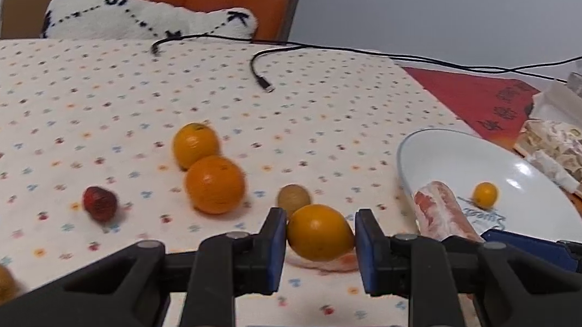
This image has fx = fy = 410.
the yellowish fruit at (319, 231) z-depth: 147 millimeters
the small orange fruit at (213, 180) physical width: 42 millimeters
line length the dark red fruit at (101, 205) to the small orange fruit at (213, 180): 79 millimeters
